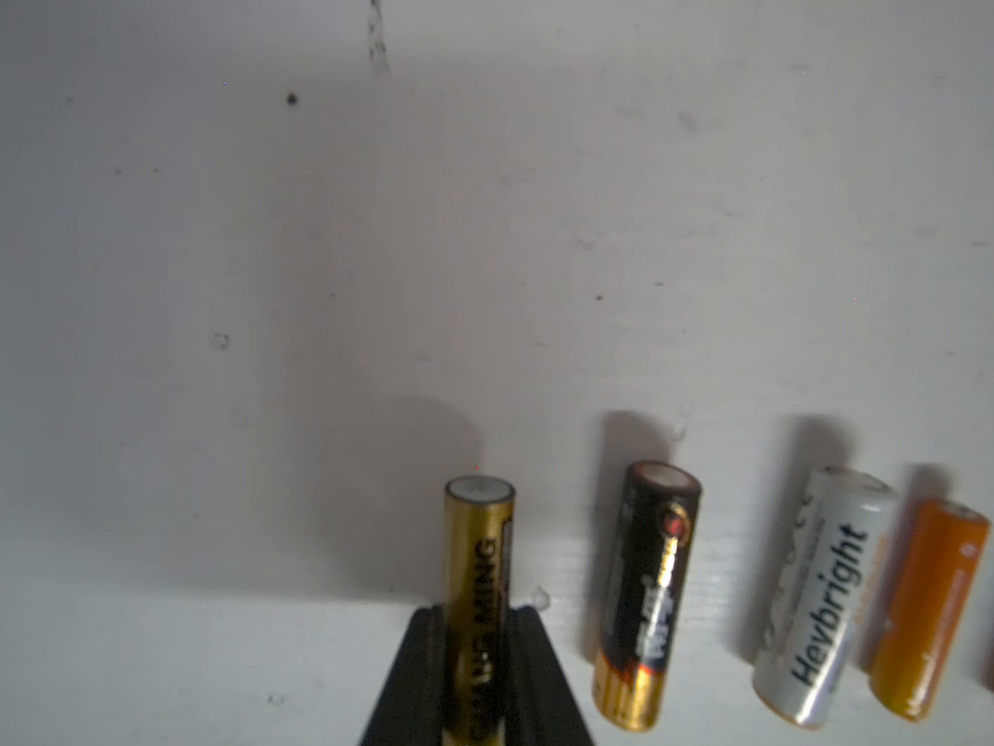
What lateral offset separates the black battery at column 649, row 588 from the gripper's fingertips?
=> Right: 0.032 m.
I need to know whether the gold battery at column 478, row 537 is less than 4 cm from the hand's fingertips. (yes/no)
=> Yes.
